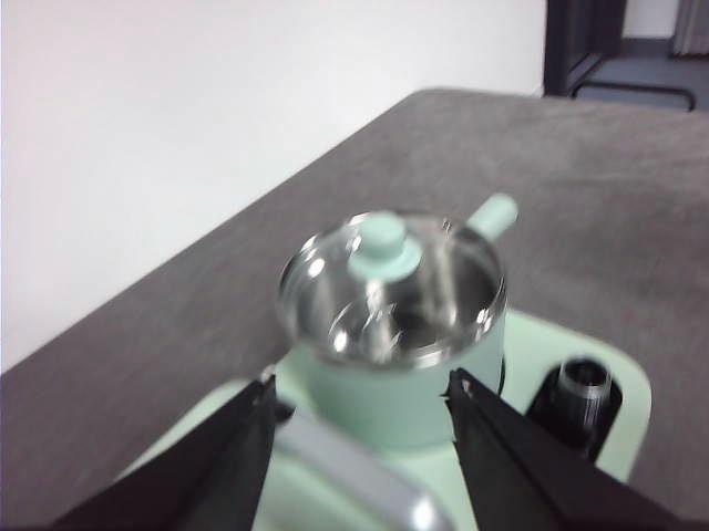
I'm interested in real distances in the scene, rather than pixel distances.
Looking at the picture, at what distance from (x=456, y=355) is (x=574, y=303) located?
0.255m

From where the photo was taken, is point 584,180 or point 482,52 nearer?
point 584,180

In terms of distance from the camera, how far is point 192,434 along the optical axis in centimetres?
9.2

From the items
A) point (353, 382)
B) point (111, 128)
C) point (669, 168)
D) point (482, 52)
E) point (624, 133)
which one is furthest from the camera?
point (482, 52)

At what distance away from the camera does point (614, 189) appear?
0.644 metres

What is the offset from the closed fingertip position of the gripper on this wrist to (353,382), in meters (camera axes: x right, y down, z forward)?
(-0.005, 0.044, 0.174)

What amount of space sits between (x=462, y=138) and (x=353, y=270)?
550 mm

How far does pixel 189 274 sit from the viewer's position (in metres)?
0.642

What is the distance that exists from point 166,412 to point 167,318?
0.138 m

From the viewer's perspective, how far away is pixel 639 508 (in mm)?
68

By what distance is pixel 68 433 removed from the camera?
1.553 ft

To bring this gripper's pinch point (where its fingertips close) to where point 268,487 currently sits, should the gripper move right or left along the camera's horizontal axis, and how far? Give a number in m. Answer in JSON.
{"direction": "left", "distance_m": 0.057}

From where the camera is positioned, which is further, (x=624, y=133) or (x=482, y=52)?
(x=482, y=52)

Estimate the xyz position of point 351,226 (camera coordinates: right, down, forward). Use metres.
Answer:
(-0.009, -0.033, 0.415)

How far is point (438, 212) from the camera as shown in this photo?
26.23 inches

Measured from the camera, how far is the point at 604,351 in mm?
381

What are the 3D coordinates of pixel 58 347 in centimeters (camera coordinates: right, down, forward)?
(-34.4, 9.3, 57.2)

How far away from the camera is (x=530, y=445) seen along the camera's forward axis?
84mm

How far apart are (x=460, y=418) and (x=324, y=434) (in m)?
0.195

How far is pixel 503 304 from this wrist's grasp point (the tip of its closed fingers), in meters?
0.211

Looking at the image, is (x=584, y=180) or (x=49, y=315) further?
(x=584, y=180)

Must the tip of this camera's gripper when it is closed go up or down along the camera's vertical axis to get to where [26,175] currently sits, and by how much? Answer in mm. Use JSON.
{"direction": "up", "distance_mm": 121}

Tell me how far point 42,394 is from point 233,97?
42.8 centimetres

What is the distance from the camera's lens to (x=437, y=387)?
12.15 inches

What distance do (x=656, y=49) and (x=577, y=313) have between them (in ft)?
10.567

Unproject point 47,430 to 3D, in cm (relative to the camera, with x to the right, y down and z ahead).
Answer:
(-30.0, 15.7, 48.0)

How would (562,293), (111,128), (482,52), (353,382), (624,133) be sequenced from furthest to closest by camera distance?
(482,52)
(624,133)
(111,128)
(562,293)
(353,382)
